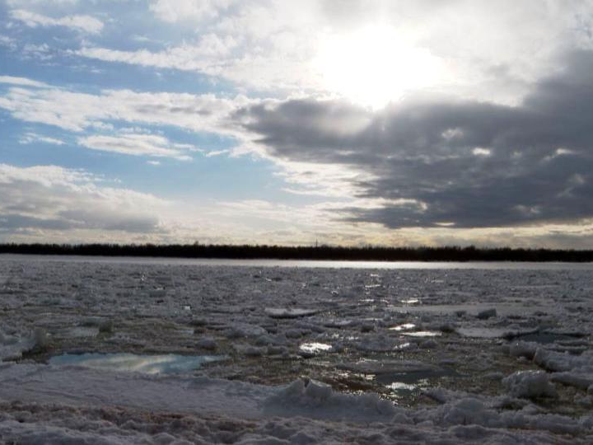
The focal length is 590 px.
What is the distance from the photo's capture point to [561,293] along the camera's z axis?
15453 mm

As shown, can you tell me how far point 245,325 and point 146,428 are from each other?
5133 millimetres

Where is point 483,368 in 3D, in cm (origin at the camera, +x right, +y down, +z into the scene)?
(189, 148, 589)

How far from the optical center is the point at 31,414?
3720mm

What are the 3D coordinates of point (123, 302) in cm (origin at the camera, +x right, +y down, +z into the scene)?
(-349, 161, 1198)

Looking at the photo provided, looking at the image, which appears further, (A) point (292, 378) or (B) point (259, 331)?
(B) point (259, 331)

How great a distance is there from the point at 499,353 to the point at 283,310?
4765 millimetres

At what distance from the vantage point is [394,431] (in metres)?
3.58

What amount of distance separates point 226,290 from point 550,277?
626 inches

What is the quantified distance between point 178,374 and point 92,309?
6005 millimetres

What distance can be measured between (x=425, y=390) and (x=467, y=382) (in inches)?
21.0

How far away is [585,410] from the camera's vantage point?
4.37 meters

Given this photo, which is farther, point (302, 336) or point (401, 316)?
point (401, 316)

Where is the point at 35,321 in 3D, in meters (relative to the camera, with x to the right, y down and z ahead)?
(-3.88, 1.48, 8.85)

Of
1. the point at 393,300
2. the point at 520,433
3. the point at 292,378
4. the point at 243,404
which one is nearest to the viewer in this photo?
the point at 520,433

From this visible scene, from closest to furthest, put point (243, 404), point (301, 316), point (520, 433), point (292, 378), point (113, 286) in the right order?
point (520, 433) < point (243, 404) < point (292, 378) < point (301, 316) < point (113, 286)

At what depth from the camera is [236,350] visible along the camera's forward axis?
6742mm

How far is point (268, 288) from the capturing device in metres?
16.2

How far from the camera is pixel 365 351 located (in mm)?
6803

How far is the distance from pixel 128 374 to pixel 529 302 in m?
10.3

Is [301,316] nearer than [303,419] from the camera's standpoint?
No

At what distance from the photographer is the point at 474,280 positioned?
21687 millimetres

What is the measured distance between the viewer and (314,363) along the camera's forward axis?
6.07 m
